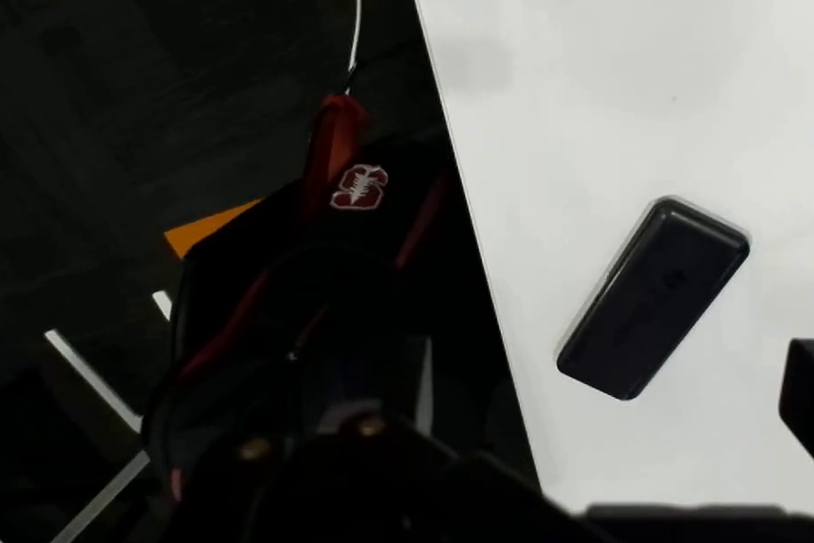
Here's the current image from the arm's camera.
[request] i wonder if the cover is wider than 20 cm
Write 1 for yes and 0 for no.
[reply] 0
